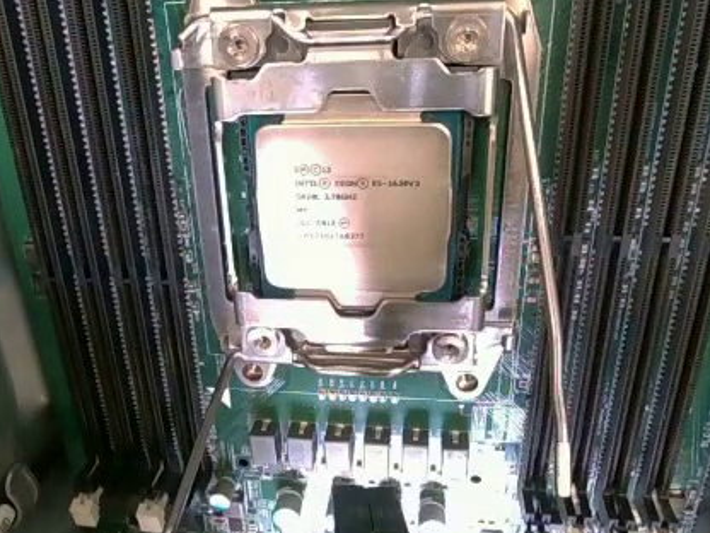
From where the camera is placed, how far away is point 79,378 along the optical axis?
18.6 centimetres

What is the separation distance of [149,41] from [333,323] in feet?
0.250

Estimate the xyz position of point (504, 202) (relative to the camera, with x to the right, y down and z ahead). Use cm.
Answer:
(3.3, -1.4, 15.3)

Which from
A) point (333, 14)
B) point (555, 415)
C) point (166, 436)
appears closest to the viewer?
point (333, 14)

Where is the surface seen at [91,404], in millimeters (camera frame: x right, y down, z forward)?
(-77, 40, 189)

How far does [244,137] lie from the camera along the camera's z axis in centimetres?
15.3

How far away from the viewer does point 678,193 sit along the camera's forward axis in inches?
5.86

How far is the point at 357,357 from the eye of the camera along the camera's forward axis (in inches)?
6.72

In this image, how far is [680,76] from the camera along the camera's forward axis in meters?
0.140

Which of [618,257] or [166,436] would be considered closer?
[618,257]

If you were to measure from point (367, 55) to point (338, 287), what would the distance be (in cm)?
5.2

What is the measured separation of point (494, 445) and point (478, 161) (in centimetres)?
7.9

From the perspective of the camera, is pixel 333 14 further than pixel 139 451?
No

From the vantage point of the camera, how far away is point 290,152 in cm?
14.8

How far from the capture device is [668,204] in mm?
150

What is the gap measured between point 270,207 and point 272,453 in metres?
0.072

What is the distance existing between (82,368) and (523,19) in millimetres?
142

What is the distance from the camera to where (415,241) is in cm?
15.3

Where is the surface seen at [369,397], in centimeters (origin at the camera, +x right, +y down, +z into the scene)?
(0.4, 3.5, 17.9)

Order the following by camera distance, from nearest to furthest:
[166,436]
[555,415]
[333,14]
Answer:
[333,14]
[555,415]
[166,436]

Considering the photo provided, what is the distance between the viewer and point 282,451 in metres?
0.188

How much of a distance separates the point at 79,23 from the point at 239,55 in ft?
0.121

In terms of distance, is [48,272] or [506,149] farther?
[48,272]
